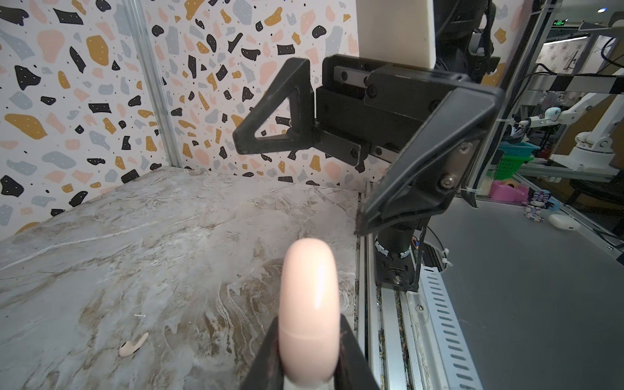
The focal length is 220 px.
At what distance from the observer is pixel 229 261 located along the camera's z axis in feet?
1.37

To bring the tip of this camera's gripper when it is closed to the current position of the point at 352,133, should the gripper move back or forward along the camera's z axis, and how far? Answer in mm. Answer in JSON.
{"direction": "forward", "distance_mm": 83}

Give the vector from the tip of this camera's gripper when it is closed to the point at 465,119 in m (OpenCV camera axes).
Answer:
(0.072, -0.087, 0.005)

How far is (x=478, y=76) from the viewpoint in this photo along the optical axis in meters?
0.21

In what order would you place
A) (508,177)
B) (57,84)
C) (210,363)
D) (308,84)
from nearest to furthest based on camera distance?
(308,84) < (210,363) < (57,84) < (508,177)

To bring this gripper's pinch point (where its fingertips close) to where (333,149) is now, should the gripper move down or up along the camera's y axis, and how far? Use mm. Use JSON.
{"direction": "up", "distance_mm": 96}

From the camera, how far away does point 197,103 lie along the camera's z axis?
2.468 feet

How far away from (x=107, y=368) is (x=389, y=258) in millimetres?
440

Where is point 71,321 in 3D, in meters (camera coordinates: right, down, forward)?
(-0.338, 0.153, 0.311)

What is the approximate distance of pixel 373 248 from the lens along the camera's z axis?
44.6cm

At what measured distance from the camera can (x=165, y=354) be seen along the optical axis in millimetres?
281

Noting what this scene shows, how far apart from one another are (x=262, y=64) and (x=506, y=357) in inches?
31.74

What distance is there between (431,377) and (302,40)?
29.37 inches

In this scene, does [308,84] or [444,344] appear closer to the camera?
[308,84]

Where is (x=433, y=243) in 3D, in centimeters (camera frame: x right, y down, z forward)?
(27.4, 7.8, 48.0)

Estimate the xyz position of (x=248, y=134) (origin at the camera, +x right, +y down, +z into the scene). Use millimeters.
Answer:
(-40, -45, 148)

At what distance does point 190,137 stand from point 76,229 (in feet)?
1.45

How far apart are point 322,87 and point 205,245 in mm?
391

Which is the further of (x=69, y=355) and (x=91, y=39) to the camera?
(x=91, y=39)

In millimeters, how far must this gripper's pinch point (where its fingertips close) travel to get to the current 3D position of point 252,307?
278

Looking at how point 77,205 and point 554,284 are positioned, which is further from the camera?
point 77,205

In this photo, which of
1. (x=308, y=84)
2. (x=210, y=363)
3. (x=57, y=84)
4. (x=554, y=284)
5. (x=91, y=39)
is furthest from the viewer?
(x=91, y=39)

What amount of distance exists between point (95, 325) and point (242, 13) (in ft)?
2.43

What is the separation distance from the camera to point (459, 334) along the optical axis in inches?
12.38

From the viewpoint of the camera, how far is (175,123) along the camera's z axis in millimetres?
799

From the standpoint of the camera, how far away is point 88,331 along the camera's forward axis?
0.30 metres

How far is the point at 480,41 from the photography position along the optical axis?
0.668 feet
